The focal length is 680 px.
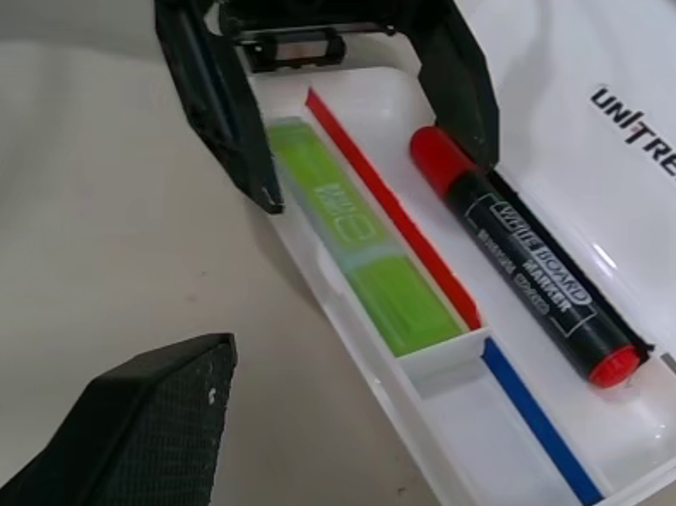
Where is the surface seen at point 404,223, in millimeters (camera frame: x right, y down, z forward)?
(23, -10, 226)

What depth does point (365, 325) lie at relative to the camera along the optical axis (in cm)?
19.3

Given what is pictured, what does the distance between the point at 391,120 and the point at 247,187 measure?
101mm

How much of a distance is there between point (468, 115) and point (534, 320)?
3.17 inches

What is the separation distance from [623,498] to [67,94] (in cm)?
23.8

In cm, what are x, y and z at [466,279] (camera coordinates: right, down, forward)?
(4.6, 0.9, 23.6)

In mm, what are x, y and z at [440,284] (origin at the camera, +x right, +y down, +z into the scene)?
(32, 10, 210)

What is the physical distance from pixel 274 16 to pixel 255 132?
0.07 m

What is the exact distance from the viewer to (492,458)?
18.7 cm

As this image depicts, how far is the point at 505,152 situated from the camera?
0.855 feet

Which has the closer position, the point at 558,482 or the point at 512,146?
the point at 558,482

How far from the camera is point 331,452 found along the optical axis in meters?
0.18

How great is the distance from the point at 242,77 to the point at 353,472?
12.0 cm

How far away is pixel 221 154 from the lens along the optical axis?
210 millimetres

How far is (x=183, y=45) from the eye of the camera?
0.688 feet

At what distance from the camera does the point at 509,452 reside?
7.48 inches

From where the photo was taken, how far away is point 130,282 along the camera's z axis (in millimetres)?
213

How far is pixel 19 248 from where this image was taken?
215 millimetres

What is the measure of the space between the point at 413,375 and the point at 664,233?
0.10 meters
